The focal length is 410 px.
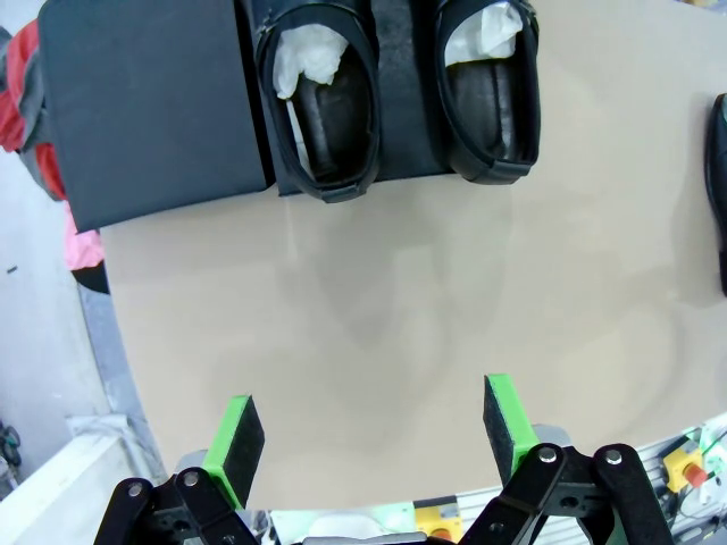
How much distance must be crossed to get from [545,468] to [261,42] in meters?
0.260

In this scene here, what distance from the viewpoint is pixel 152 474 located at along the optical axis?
58.76 inches

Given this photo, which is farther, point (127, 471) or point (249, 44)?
point (127, 471)

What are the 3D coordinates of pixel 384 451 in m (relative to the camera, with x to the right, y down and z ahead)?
(0.021, 0.198, 0.447)

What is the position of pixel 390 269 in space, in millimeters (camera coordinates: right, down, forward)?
(24, -10, 410)

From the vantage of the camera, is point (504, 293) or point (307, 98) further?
point (504, 293)

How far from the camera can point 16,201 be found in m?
1.332

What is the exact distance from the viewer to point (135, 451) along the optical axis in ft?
4.846

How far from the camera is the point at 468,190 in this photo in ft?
1.291

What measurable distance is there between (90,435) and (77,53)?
1.770 m

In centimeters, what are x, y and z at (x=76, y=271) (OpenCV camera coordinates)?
(-75.9, -2.1, 89.4)

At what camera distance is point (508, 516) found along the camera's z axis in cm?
7.4

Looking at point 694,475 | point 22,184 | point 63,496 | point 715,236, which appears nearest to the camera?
point 715,236

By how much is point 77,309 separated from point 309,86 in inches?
63.60

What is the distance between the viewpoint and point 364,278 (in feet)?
1.352

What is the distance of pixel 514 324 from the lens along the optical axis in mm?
417

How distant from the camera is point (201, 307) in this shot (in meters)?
0.422

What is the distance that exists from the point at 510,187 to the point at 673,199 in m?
0.218

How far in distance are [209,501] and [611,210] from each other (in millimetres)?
454

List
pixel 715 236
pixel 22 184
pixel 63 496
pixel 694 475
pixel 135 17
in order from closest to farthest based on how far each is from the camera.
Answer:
1. pixel 135 17
2. pixel 715 236
3. pixel 694 475
4. pixel 63 496
5. pixel 22 184

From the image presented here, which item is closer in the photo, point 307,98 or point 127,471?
point 307,98

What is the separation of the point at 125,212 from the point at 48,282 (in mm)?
1535

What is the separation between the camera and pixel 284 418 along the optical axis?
0.443 m
